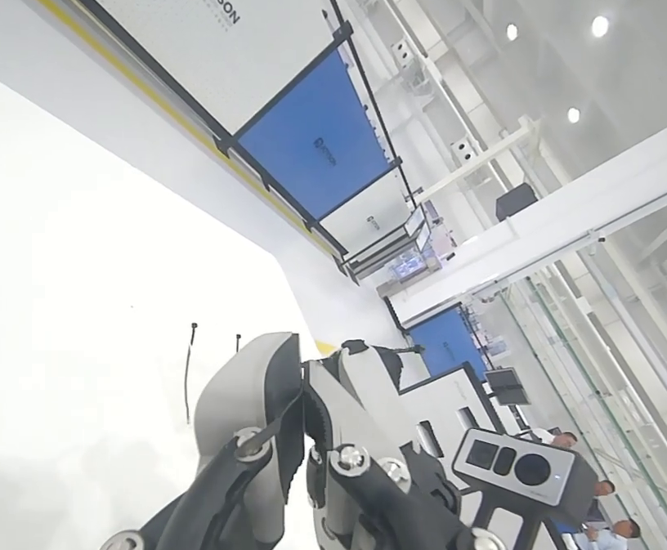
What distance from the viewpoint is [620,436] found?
467.6cm

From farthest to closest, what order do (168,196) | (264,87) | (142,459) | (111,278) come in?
(264,87)
(168,196)
(111,278)
(142,459)

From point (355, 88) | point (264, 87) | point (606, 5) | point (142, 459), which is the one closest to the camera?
point (142, 459)

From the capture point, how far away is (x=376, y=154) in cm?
308.3

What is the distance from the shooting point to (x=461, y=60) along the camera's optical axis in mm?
5801

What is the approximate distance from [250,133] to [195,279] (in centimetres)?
225.4

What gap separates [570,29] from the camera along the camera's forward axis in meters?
4.387

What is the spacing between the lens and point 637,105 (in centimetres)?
396.3

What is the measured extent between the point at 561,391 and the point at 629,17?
12.975 ft

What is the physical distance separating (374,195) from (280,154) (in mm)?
1038

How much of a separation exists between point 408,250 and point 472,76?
293.7 centimetres

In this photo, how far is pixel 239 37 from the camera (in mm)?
2060

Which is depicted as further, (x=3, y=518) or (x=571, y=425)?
(x=571, y=425)

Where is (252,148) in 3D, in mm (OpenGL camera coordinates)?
(-539, 794, -2599)

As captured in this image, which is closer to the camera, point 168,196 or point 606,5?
point 168,196

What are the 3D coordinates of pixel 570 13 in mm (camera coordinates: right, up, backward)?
(2221, 2407, -4289)

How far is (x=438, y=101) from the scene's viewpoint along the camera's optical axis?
5.708 m

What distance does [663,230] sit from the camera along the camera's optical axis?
4.258m

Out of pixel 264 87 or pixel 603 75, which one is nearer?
pixel 264 87

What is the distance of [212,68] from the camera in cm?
211.7

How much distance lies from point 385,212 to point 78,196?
3.481m

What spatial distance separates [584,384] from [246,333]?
5831 millimetres

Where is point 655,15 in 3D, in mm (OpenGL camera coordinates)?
(2478, 1964, -3494)
